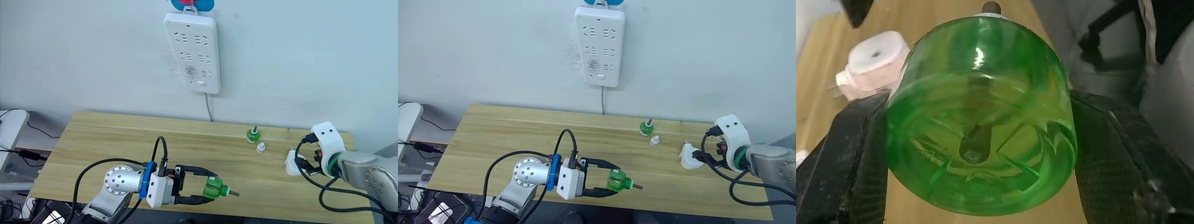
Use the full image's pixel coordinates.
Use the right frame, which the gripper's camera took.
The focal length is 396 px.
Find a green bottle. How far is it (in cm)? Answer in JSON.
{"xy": [977, 112], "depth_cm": 8.2}
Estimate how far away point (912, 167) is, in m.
0.092
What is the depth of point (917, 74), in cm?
8.4
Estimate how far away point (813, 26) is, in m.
0.553
